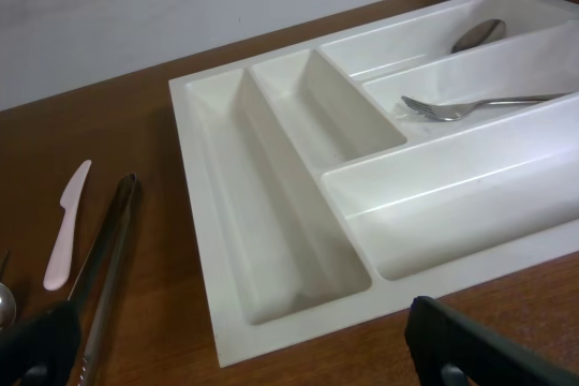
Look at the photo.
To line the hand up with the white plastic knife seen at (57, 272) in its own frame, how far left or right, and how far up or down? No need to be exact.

Go 16 centimetres to the left and 12 centimetres down.

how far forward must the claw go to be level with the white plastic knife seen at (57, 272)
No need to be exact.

16 centimetres in the pointing direction.

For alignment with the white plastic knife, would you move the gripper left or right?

left

